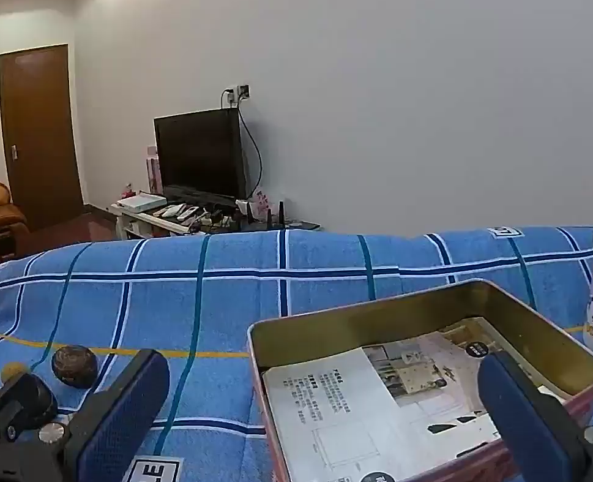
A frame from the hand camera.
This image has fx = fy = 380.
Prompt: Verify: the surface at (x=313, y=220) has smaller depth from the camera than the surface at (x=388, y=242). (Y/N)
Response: N

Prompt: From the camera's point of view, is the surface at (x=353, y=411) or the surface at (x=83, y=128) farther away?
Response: surface at (x=83, y=128)

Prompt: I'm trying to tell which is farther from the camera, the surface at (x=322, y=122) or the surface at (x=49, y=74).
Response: surface at (x=49, y=74)

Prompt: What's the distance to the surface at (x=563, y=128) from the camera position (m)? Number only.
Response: 0.91

